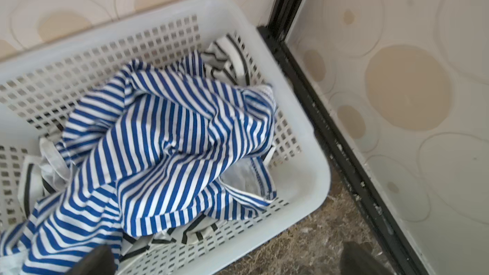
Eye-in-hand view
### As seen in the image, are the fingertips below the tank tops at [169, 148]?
Yes.

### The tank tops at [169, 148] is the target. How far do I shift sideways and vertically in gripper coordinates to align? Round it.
To center the tank tops at [169, 148] on the tool axis, the gripper moves 6 cm left and 4 cm down.

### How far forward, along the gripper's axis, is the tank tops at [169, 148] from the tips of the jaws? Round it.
14 cm in the pointing direction.

